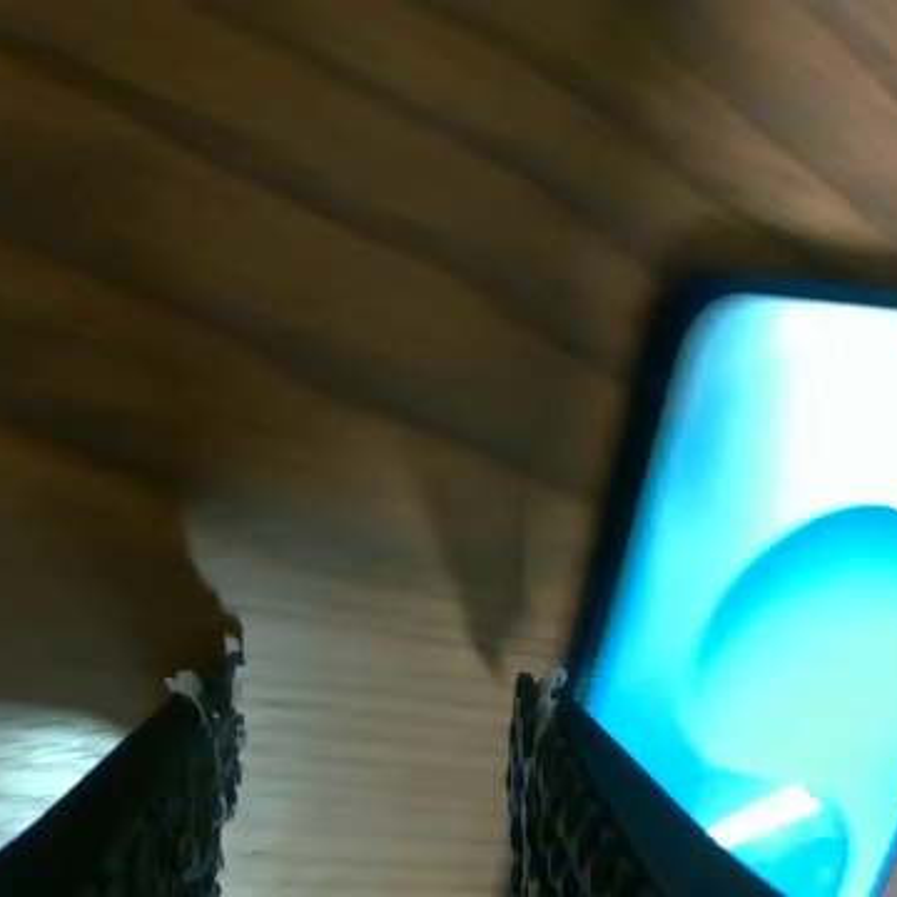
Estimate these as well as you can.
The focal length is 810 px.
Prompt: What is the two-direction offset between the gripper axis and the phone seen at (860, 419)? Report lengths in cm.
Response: 6 to the right and 3 up

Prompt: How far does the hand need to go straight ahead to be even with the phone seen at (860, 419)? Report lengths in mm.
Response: 24

